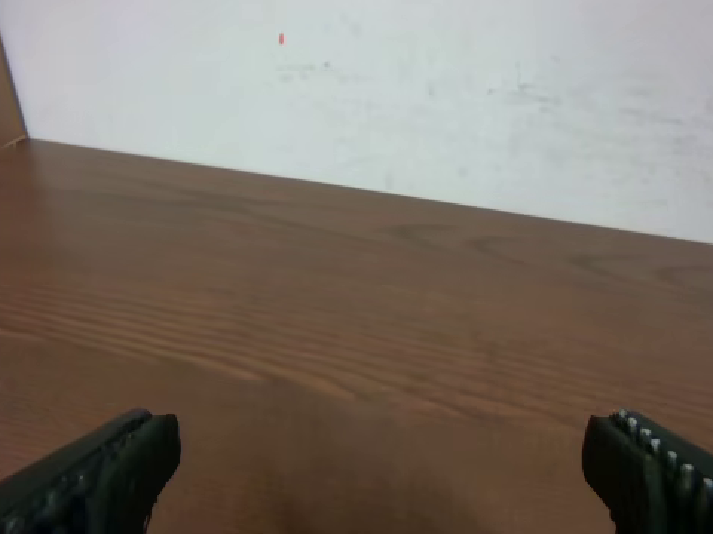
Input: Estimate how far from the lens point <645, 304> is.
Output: 447 mm
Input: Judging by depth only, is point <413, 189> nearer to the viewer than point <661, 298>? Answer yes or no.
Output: no
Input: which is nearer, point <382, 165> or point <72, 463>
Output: point <72, 463>
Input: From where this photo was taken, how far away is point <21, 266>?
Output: 422 mm
